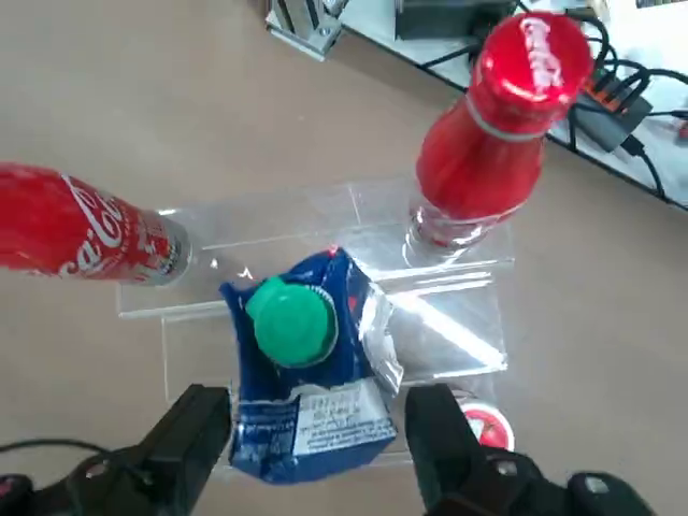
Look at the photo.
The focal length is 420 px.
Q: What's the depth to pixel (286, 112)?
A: Its depth is about 0.463 metres.
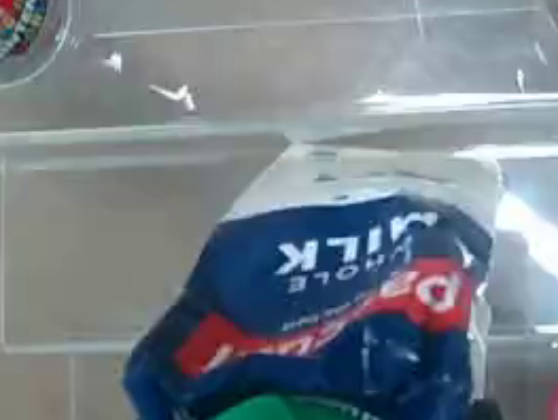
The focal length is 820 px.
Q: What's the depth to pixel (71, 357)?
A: Its depth is about 0.444 metres.
